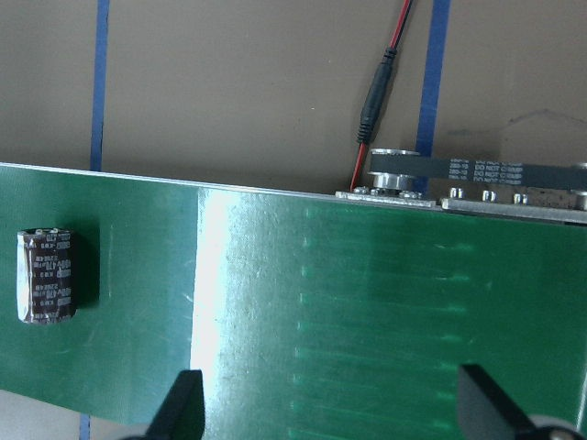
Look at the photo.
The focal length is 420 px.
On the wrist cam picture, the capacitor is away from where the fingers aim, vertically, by 6 mm up.
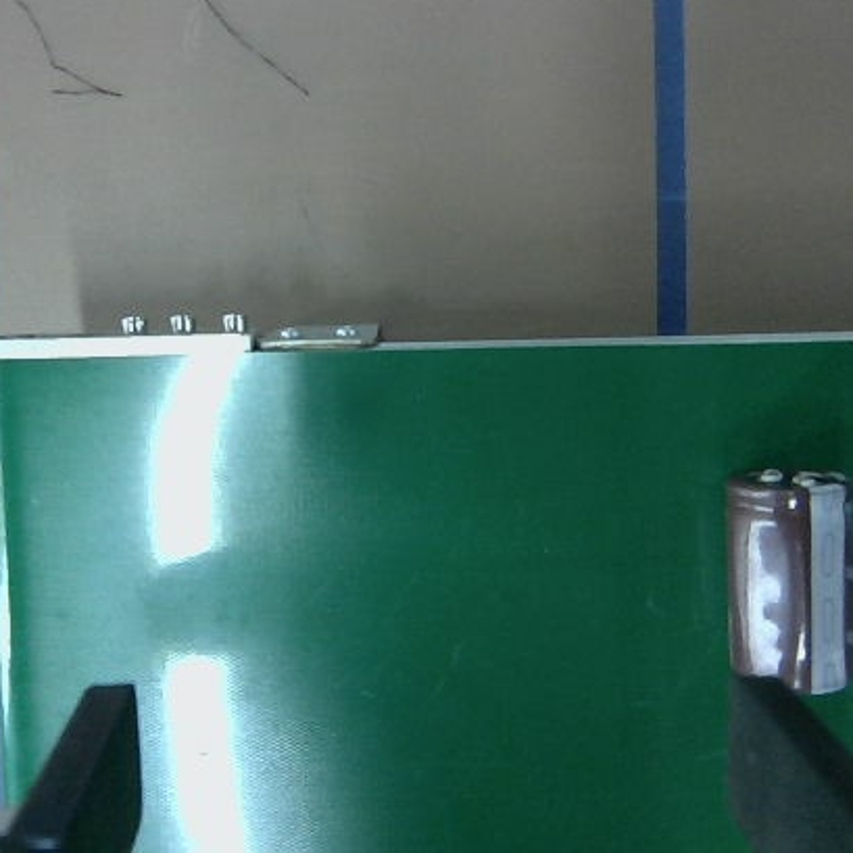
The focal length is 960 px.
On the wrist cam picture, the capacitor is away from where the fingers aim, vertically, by 5 mm up.
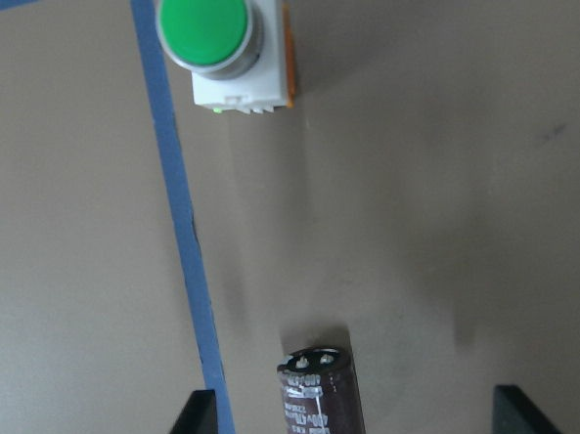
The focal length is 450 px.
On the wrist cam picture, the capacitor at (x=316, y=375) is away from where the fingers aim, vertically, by 5 mm up.
